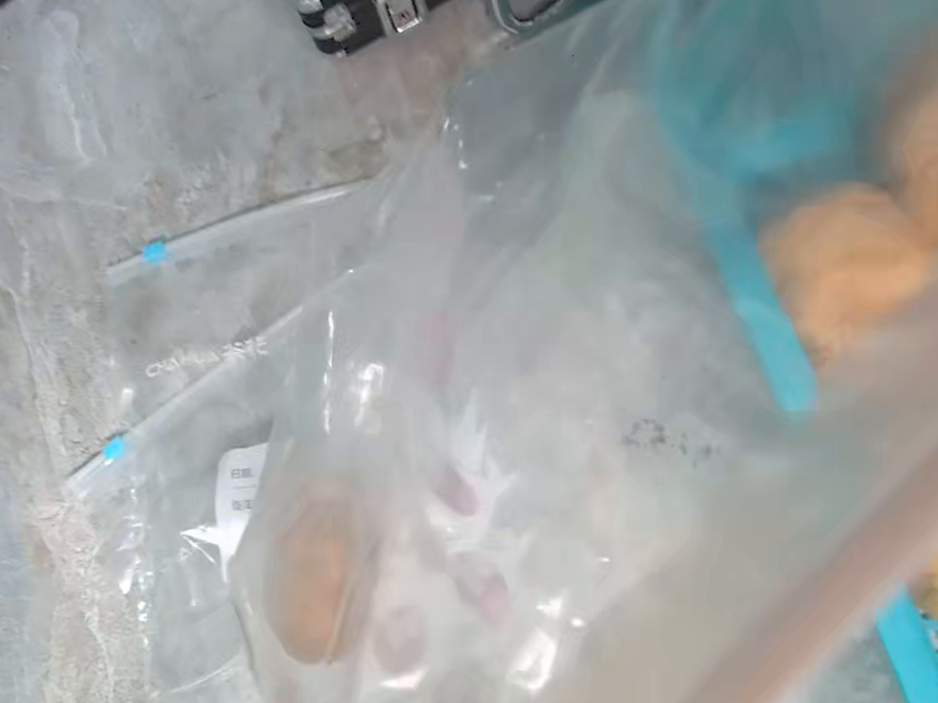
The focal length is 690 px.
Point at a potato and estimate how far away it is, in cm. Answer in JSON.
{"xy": [849, 258], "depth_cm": 29.3}
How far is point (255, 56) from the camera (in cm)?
43.8
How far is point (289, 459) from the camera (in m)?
0.404
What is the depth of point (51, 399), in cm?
45.7
